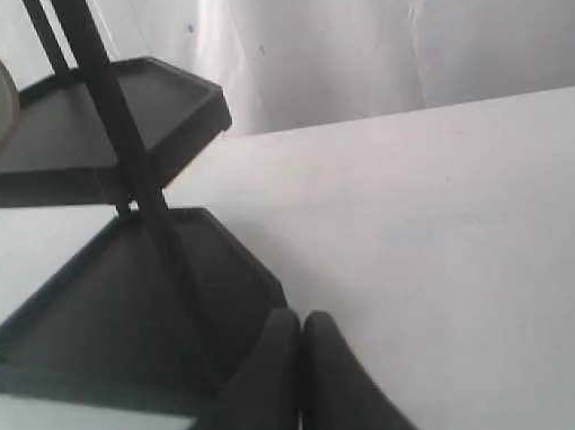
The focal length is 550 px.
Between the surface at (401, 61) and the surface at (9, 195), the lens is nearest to the surface at (9, 195).
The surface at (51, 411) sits 40.6 cm from the camera.
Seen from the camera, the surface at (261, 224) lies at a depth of 55.1 cm.
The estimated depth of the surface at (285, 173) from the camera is 63.9 cm.
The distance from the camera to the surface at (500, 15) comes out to 70.0 cm.
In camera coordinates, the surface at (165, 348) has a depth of 40.9 cm.
